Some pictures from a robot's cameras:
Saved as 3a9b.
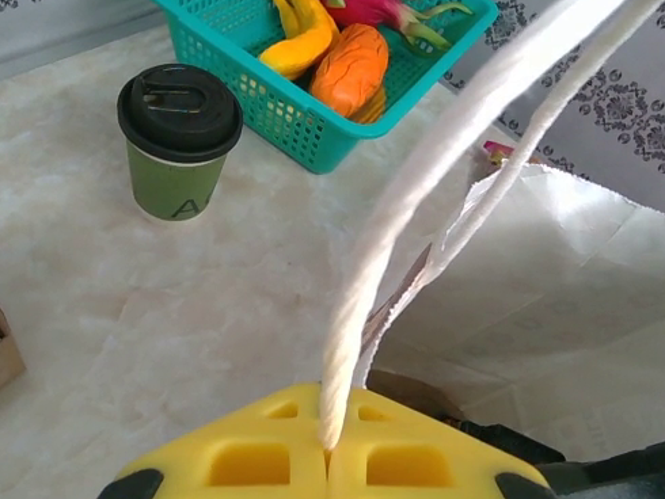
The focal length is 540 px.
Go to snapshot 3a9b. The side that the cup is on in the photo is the left.
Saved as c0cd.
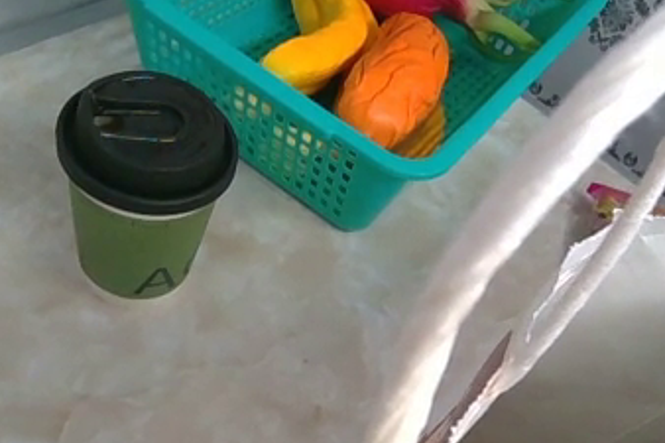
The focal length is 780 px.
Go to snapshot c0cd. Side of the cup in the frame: left.
